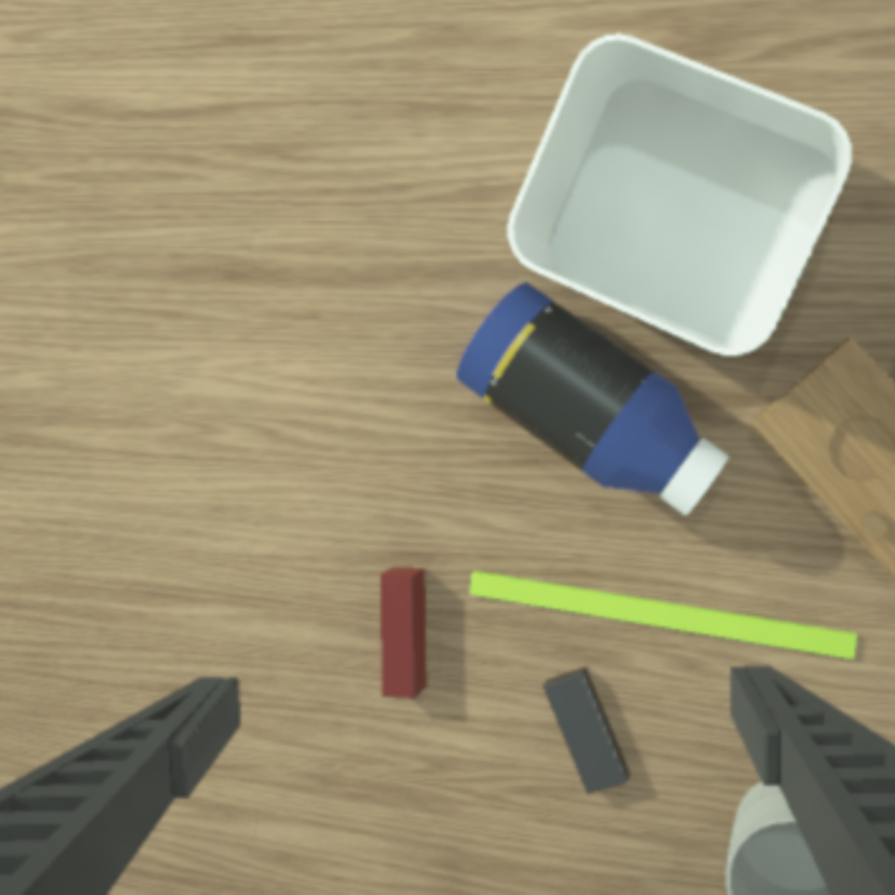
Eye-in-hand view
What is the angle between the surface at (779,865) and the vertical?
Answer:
Approx. 90 degrees.
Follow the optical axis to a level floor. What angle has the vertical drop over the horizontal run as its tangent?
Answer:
Approx. 70 degrees.
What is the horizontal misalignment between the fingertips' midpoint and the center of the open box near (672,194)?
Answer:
Approx. 10.8 cm.
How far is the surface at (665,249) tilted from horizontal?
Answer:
Approx. 0 degrees.
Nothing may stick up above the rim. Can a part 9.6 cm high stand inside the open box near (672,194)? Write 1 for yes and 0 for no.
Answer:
0
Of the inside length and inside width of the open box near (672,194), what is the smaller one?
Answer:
Approx. 8.9 cm.
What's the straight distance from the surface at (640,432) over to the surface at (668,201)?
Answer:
Approx. 10.7 cm.
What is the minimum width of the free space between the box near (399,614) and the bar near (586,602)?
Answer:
Approx. 2.3 cm.
